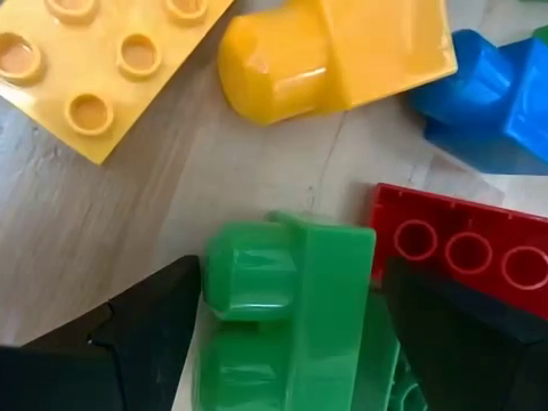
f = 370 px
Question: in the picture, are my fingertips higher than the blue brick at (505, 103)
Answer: No.

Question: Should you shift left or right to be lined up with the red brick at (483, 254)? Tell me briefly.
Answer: Right, that's it.

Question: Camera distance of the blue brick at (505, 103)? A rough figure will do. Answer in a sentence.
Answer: The depth is 11 centimetres.

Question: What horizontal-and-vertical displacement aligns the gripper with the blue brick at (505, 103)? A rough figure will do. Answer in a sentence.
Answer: I'd say 6 centimetres to the right and 5 centimetres up.

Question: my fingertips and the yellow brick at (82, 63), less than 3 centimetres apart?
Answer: no

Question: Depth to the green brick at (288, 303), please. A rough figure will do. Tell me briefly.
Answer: 9 centimetres from the camera.

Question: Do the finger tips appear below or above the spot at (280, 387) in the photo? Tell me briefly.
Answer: In the photo, the finger tips are above the spot at (280, 387).

